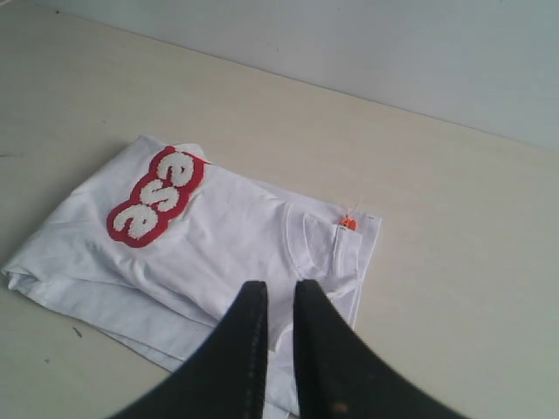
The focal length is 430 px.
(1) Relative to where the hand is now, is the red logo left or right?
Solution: left
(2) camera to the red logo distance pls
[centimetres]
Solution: roughly 47.4 centimeters
